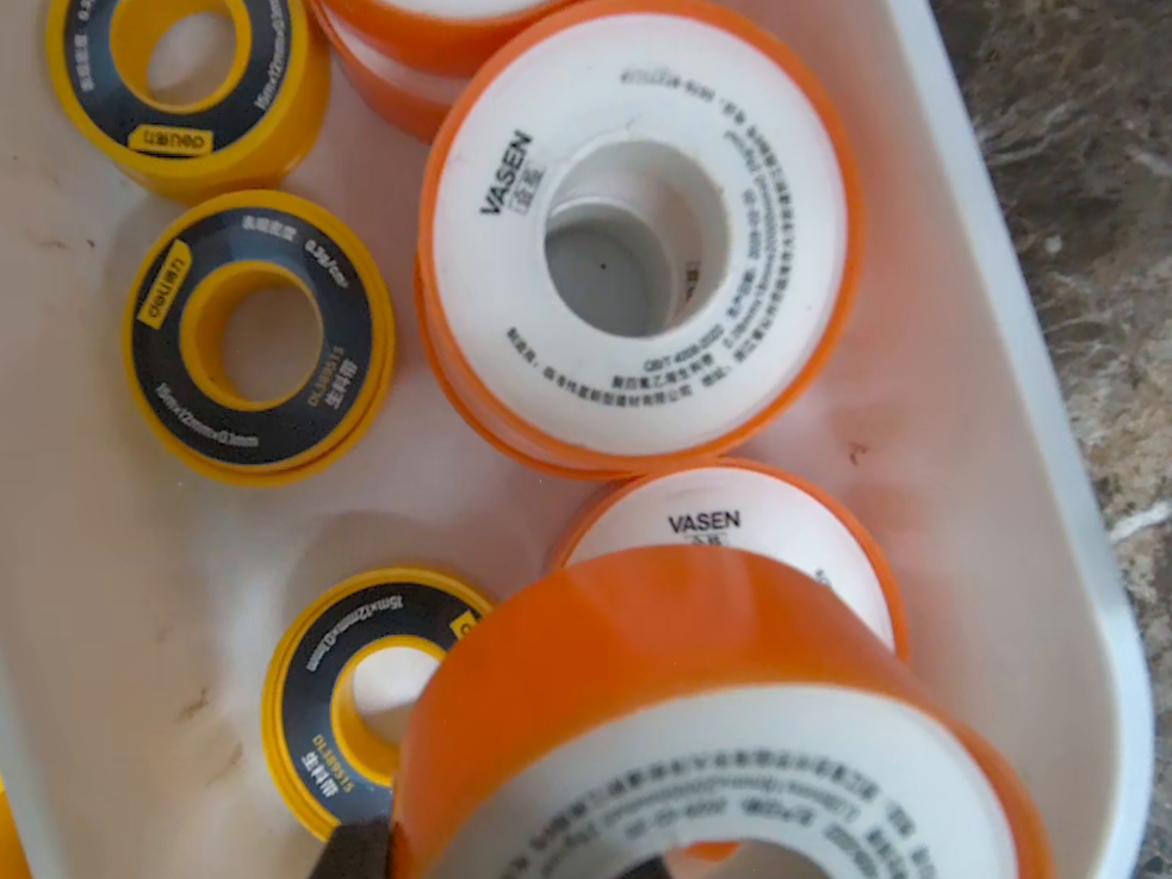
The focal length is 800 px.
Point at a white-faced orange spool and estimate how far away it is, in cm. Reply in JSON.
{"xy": [673, 699], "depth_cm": 7.1}
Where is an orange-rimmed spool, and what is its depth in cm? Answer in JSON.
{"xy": [584, 84], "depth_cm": 13.2}
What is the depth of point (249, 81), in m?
0.165
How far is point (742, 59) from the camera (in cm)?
13.0
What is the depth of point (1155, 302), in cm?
18.4
